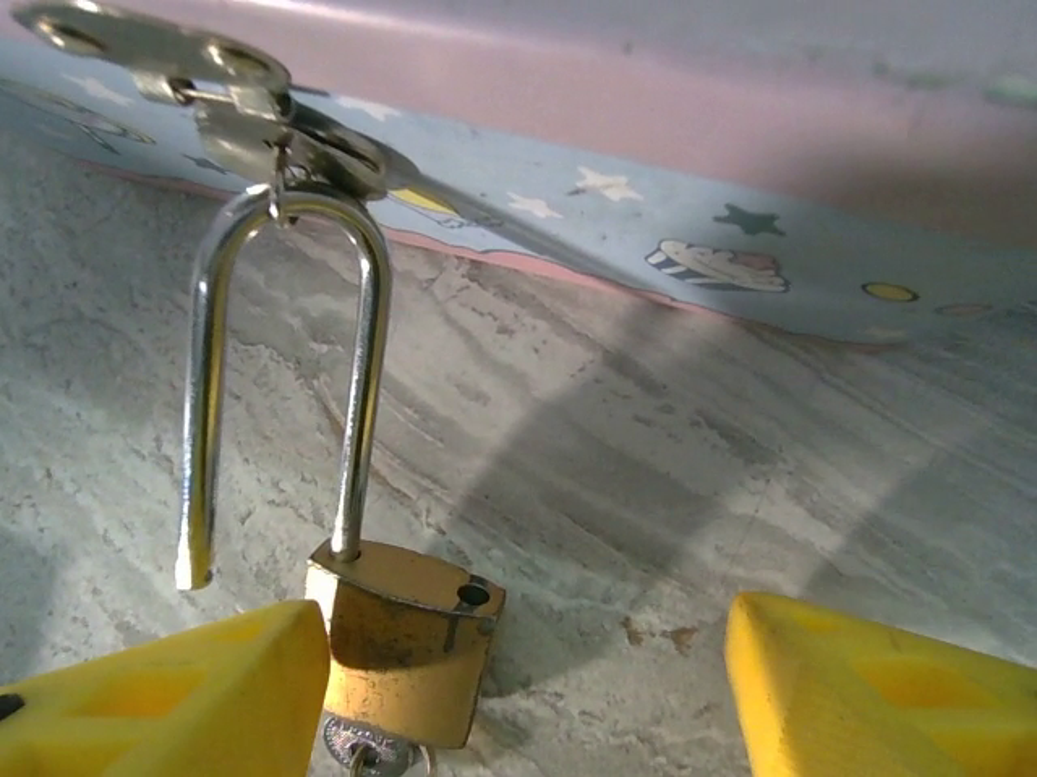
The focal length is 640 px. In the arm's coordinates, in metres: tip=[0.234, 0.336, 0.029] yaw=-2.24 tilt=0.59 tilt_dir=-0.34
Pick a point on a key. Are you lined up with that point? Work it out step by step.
Key: pixel (367, 748)
Where the gripper would land: (543, 609)
Offset right in the image ≈ -0.031 m
Offset up in the image ≈ -0.025 m
Image right, in the arm's axes = (cos(yaw), sin(yaw)) = (cos(-2.24), sin(-2.24)) = (-0.620, -0.784)
Image up, in the arm's axes = (-sin(yaw), cos(yaw)) = (0.784, -0.620)
Move = offset right × image right + offset up × image up = -0.031 × (-0.620, -0.784) + (-0.025) × (0.784, -0.620) = (0.000, 0.040) m
Goal = tip + move = (0.234, 0.336) + (0.000, 0.040) = (0.234, 0.376) m
Distance to move = √(0.000² + 0.040²) = 0.040 m
Lined up (within 0.02 m)? 0.040 ≥ 0.02, so no
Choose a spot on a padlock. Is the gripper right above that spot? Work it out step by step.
Padlock: pixel (402, 640)
Where the gripper would land: (543, 609)
Offset right in the image ≈ -0.018 m
Offset up in the image ≈ -0.001 m
Image right, in the arm's axes = (cos(yaw), sin(yaw)) = (cos(-2.24), sin(-2.24)) = (-0.620, -0.784)
Image up, in the arm's axes = (-sin(yaw), cos(yaw)) = (0.784, -0.620)
Move = offset right × image right + offset up × image up = -0.018 × (-0.620, -0.784) + (-0.001) × (0.784, -0.620) = (0.010, 0.015) m
Goal = tip + move = (0.234, 0.336) + (0.010, 0.015) = (0.244, 0.351) m
Distance to move = √(0.010² + 0.015²) = 0.018 m
Lined up (within 0.02 m)? 0.018 < 0.02, so yes
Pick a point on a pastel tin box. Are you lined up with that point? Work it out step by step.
Pastel tin box: pixel (682, 227)
Where the gripper would land: (543, 609)
Offset right in the image ≈ 0.024 m
Offset up in the image ≈ 0.048 m
Image right, in the arm's axes = (cos(yaw), sin(yaw)) = (cos(-2.24), sin(-2.24)) = (-0.620, -0.784)
Image up, in the arm's axes = (-sin(yaw), cos(yaw)) = (0.784, -0.620)
Move = offset right × image right + offset up × image up = 0.024 × (-0.620, -0.784) + 0.048 × (0.784, -0.620) = (0.023, -0.049) m
Goal = tip + move = (0.234, 0.336) + (0.023, -0.049) = (0.257, 0.287) m
Distance to move = √(0.023² + (-0.049)²) = 0.054 m
Lined up (within 0.02 m)? 0.054 ≥ 0.02, so no
